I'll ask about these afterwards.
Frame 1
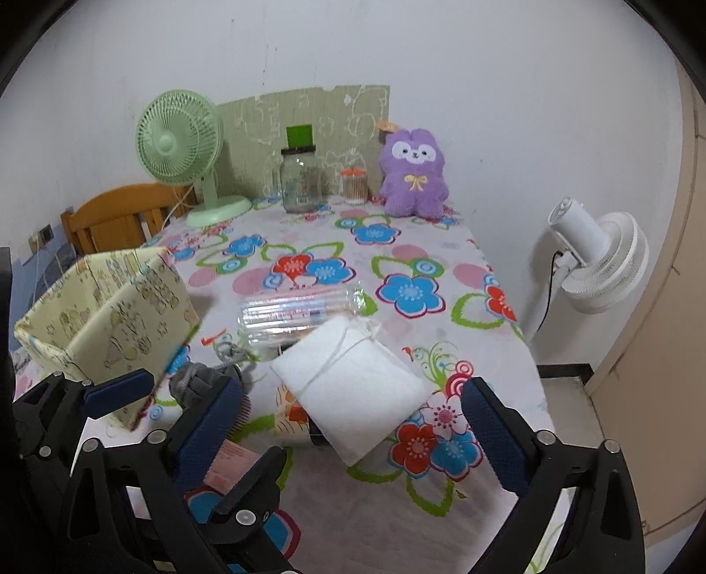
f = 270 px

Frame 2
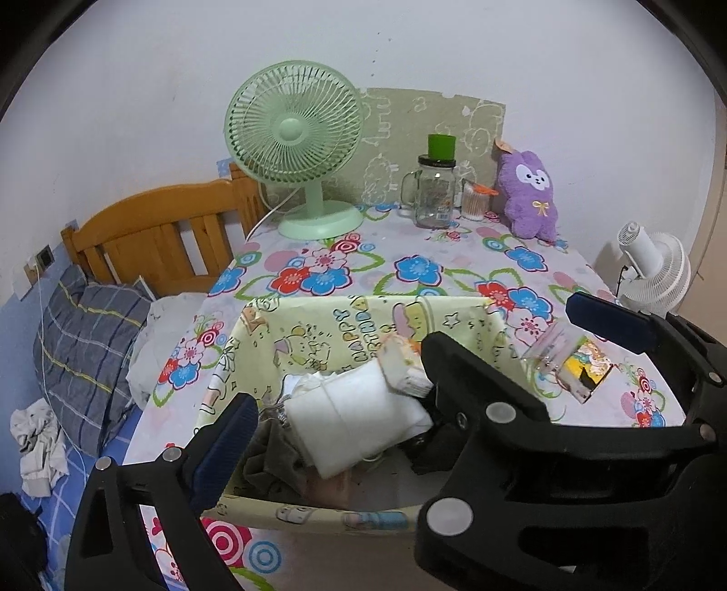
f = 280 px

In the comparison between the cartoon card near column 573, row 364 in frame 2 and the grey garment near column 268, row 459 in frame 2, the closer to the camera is the grey garment.
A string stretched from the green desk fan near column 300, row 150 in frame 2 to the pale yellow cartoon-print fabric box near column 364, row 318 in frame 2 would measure 30cm.
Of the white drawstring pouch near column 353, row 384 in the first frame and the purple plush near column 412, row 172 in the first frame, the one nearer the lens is the white drawstring pouch.
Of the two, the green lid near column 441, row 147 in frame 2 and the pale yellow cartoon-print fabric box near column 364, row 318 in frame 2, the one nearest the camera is the pale yellow cartoon-print fabric box.
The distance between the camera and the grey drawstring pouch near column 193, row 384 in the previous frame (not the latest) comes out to 17cm.
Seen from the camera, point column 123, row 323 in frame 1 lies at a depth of 16cm.
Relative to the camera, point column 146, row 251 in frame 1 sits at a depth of 22cm.
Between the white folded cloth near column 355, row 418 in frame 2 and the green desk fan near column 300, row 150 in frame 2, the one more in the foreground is the white folded cloth.
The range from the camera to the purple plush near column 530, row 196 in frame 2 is 47cm.
